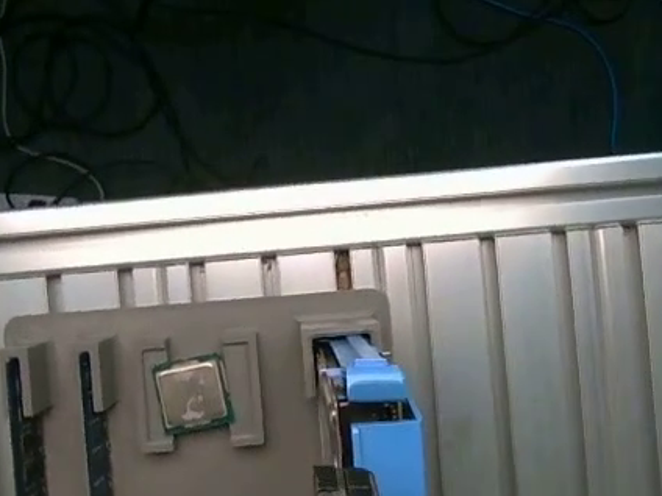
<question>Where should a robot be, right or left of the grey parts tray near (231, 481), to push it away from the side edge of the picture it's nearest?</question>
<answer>Left.</answer>
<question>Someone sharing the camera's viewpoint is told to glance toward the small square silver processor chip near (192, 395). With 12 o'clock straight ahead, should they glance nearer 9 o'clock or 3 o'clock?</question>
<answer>9 o'clock.</answer>
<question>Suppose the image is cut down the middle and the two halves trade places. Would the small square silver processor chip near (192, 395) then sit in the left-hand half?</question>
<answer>No.</answer>
